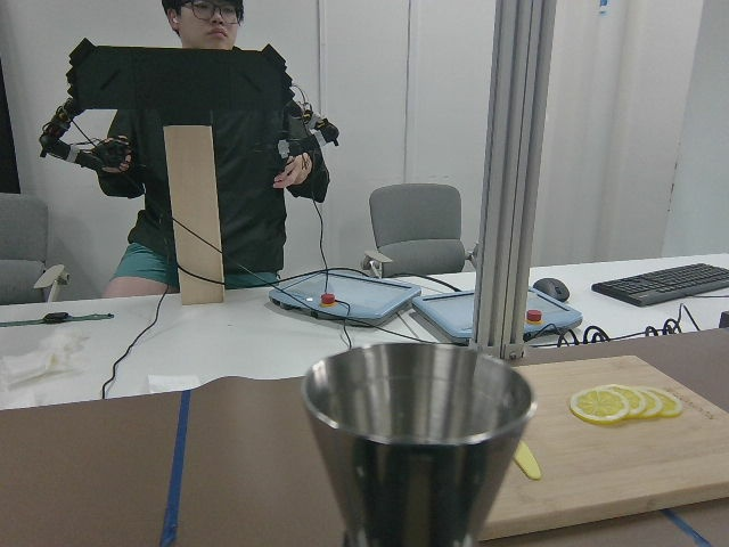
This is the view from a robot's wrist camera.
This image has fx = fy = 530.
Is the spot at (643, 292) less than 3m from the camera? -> Yes
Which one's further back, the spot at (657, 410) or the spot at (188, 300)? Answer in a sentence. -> Depth comparison of the spot at (657, 410) and the spot at (188, 300): the farther is the spot at (188, 300).
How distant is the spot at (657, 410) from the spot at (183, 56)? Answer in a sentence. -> From the spot at (183, 56) to the spot at (657, 410) it is 1.03m.
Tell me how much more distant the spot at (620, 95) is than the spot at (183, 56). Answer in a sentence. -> Compared with the spot at (183, 56), the spot at (620, 95) is farther from the lens by 1.39m.
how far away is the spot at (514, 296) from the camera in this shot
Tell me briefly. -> The spot at (514, 296) lies at roughly 0.68m from the camera.
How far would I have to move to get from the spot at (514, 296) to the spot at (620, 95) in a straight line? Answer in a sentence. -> A straight line from the spot at (514, 296) to the spot at (620, 95) would be 2.21m long.
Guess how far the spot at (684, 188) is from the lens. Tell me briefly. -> The spot at (684, 188) appears at a camera distance of 2.27m.
